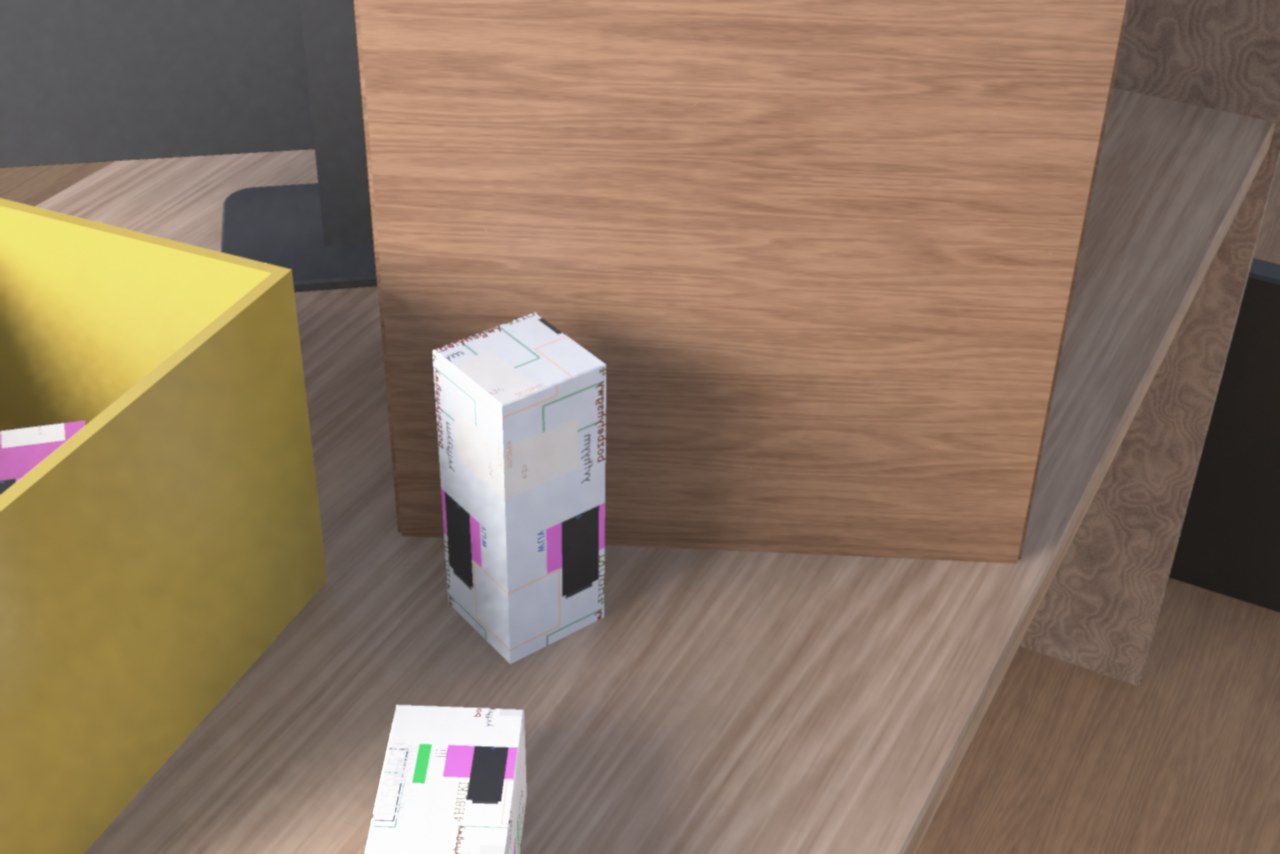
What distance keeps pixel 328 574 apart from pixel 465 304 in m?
0.199

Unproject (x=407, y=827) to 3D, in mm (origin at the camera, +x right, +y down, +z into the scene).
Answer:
(-110, 189, 788)

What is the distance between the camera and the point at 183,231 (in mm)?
1387

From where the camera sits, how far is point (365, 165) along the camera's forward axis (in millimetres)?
1316

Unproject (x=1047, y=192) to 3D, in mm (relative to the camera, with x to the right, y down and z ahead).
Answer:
(221, -127, 906)

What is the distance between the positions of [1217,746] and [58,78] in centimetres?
145.6

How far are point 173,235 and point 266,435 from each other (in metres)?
0.521

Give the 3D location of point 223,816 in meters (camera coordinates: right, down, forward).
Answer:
(-0.218, 0.204, 0.874)

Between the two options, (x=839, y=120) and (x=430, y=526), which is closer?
(x=839, y=120)

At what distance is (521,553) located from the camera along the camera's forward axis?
931 millimetres

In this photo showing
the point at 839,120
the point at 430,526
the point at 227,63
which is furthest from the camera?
the point at 227,63

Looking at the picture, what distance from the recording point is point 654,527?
1053mm

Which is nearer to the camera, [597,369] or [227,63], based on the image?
[597,369]

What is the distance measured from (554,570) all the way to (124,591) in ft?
0.796

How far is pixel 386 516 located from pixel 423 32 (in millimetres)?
342

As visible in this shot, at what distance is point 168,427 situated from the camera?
83.1cm

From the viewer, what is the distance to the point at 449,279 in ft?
3.134

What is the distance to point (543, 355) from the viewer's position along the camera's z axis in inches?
35.66

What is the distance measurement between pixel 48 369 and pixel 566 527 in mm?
339

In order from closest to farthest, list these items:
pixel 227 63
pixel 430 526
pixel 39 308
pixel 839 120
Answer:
pixel 839 120, pixel 39 308, pixel 430 526, pixel 227 63

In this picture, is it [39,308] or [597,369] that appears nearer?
[597,369]

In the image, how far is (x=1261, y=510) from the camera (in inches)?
81.79

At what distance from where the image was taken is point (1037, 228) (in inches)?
36.18
